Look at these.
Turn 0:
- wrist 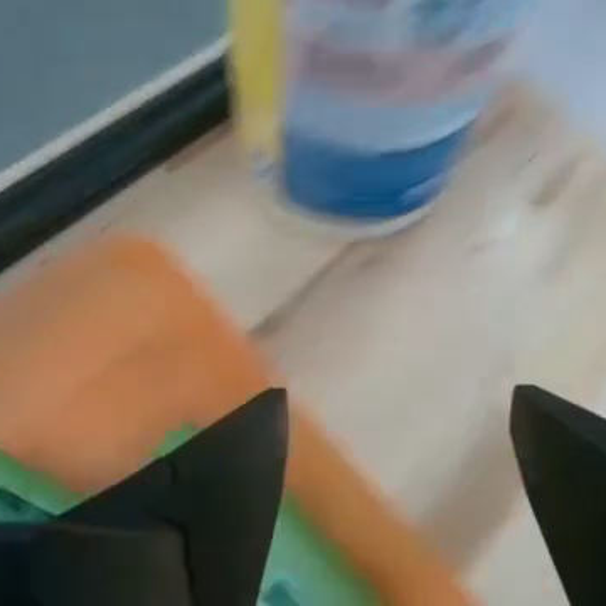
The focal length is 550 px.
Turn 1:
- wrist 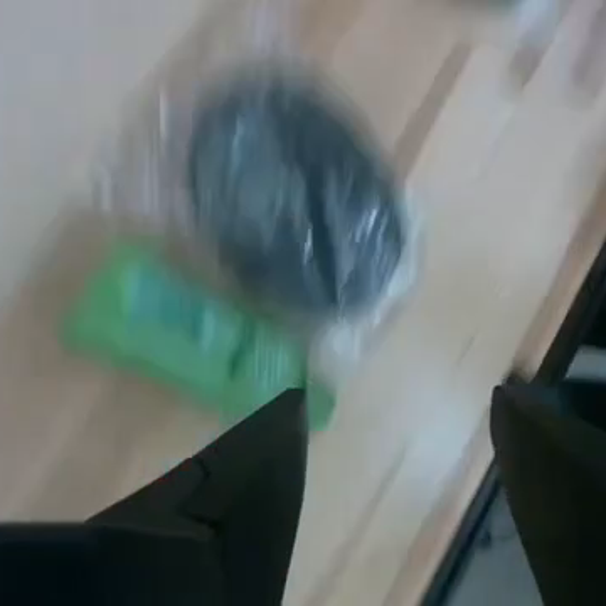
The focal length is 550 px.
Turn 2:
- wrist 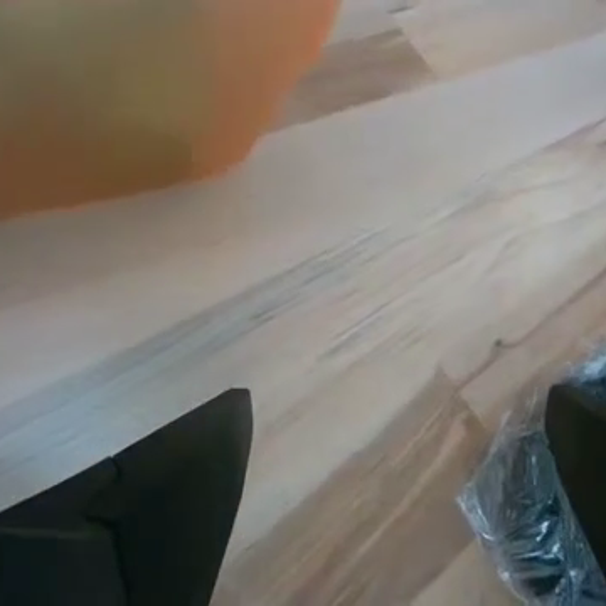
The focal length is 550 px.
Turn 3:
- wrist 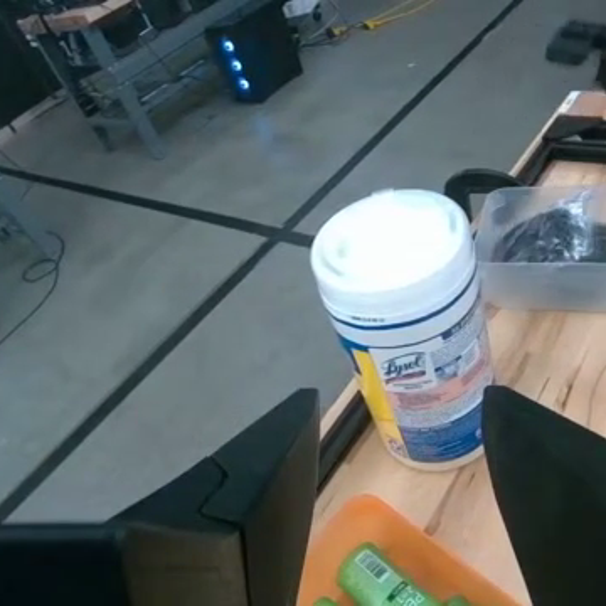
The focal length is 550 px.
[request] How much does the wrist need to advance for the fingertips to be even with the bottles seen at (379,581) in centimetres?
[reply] approx. 18.7 centimetres
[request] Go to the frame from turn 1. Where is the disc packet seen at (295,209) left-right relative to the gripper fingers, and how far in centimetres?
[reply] left: 3.3 centimetres
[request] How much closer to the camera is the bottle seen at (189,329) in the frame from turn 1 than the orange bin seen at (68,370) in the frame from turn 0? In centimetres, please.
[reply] 4.2 centimetres
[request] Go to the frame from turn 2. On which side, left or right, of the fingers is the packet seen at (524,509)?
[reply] right
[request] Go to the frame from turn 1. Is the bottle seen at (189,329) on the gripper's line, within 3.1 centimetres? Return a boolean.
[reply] false
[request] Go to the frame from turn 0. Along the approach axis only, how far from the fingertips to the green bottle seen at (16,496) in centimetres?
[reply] approx. 4.4 centimetres
